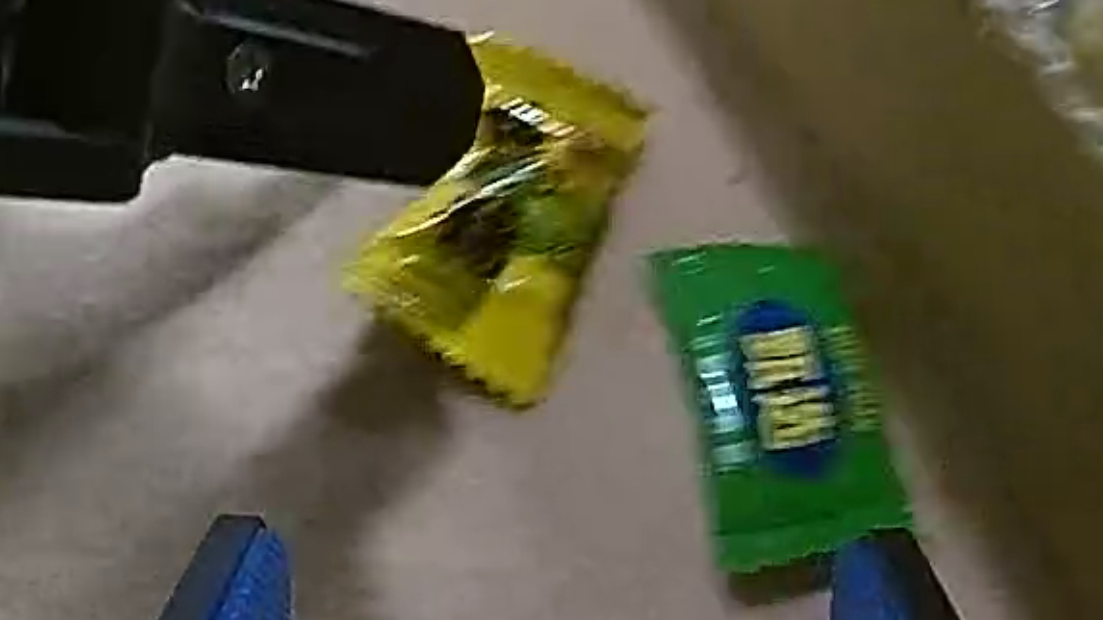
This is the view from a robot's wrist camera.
(1) If this photo were rotated 90 degrees counterclockwise, would the green packet near (776,399) be below or above the yellow packet near (507,245)?
Solution: above
(2) Filling the blank in 'the green packet near (776,399) is to the ___ of the yellow packet near (507,245)', which word makes it true, right or left?
Solution: right
